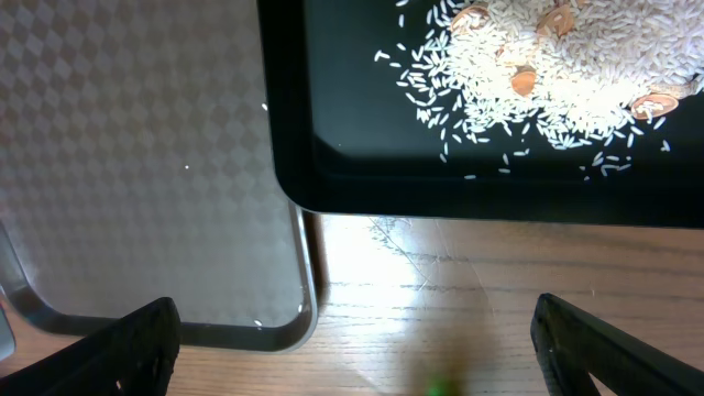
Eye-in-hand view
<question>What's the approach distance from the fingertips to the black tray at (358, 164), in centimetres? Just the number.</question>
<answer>14.2</answer>
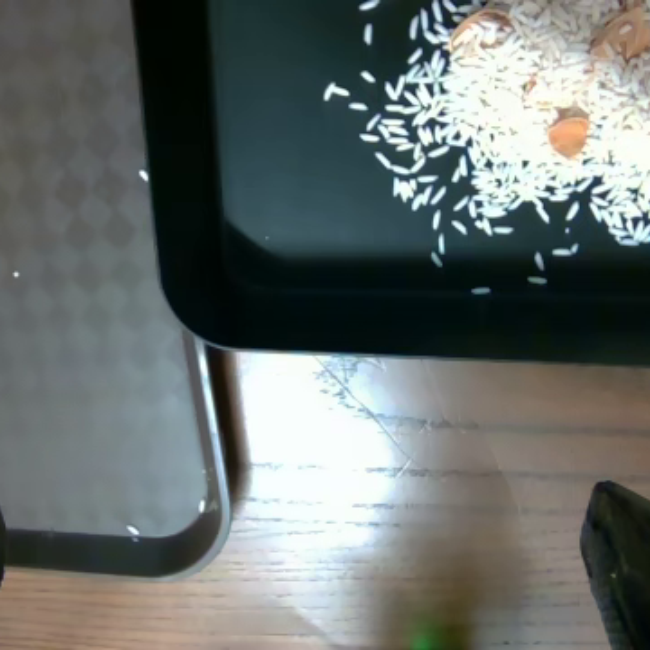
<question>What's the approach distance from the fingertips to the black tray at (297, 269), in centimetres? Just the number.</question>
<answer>14.2</answer>
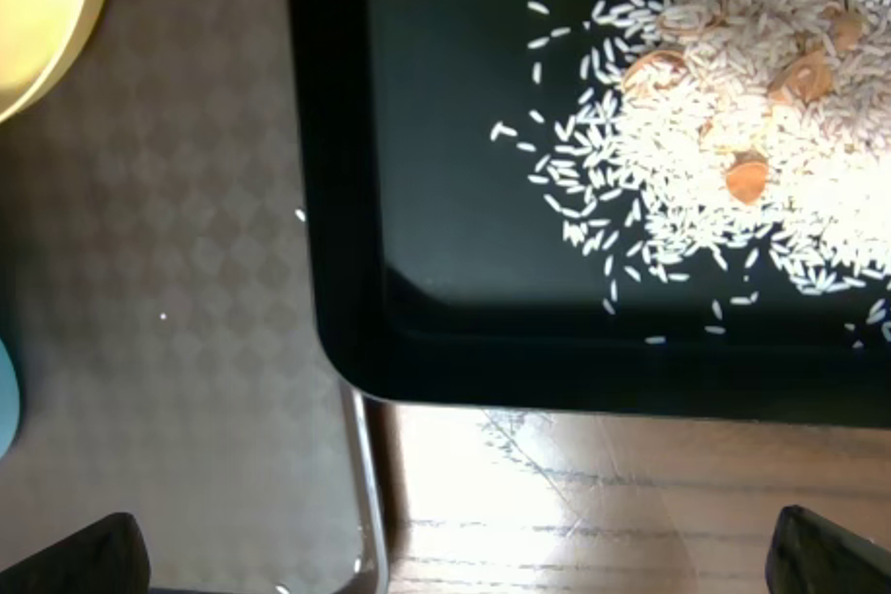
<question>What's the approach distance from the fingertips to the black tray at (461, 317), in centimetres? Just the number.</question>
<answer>13.9</answer>
